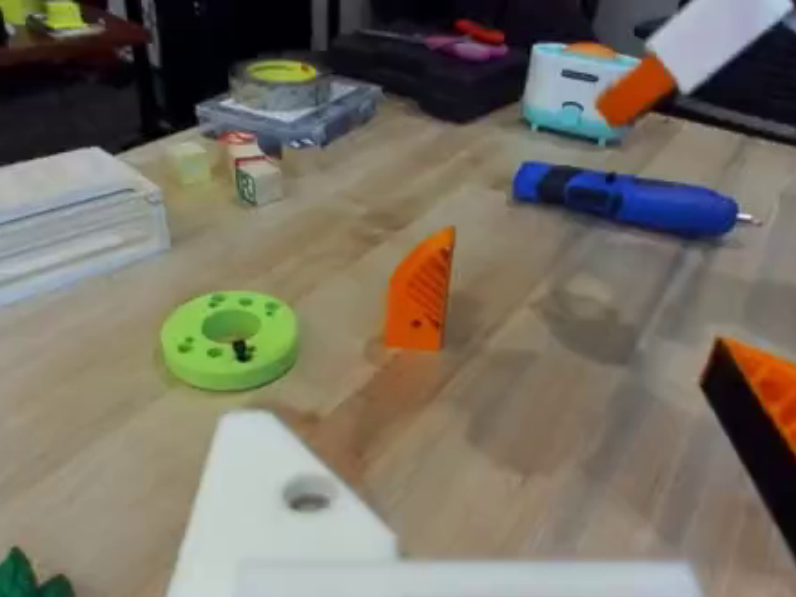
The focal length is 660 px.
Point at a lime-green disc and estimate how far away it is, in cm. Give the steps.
Pixel: (227, 320)
Opposite edges: (162, 340), (296, 340)
Size in pixels = 296 - 162 = 134 px
Physical size ≈ 8.4 cm
Depth = focal length * physical size / size in pixels = 660 * 8.4 / 134 = 41.4 cm
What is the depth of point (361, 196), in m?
0.641
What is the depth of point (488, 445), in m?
0.390
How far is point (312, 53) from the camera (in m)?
0.907
